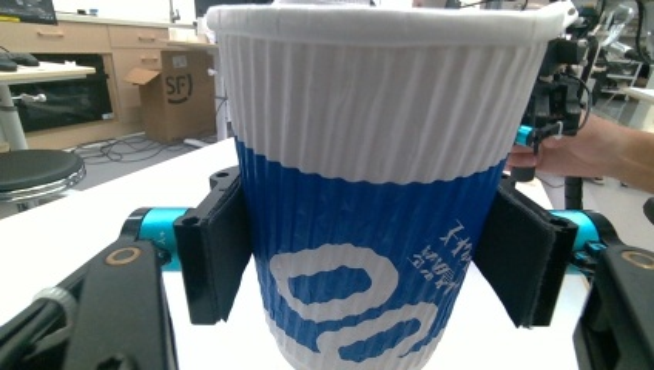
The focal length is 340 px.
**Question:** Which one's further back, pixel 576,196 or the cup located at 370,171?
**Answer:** Pixel 576,196

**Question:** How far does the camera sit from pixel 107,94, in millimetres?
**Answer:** About 2355mm

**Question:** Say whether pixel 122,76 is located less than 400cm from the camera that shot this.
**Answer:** Yes

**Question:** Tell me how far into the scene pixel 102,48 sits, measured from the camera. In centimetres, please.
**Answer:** About 224.2cm

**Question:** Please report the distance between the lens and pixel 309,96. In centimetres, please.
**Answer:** About 5.4cm

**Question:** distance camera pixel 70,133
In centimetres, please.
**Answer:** About 220.2cm

